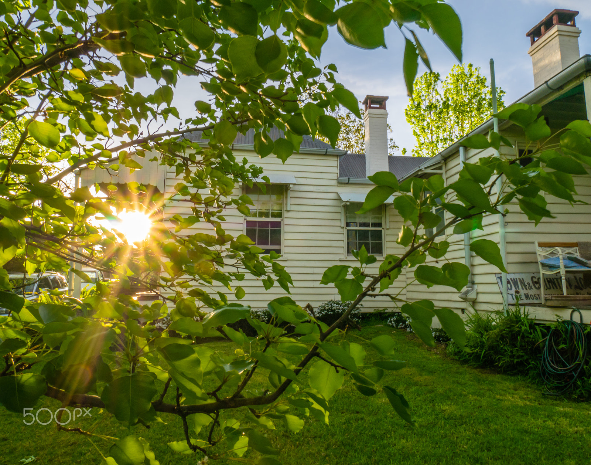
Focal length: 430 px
Is the coiled garden hose seen at (563,355) more distant from the camera than 30 feet? Answer yes or no.
no

i need the depth for the garden shrub seen at (504,341)
In feet, please.
14.7 feet

camera to point (360,36) distance pls
In feet, please.
4.4 feet

Point (390,193) — depth (feet)?
4.9 feet

Measure how much further back point (555,304) is relative to point (391,186). In feet, please.
9.4 feet

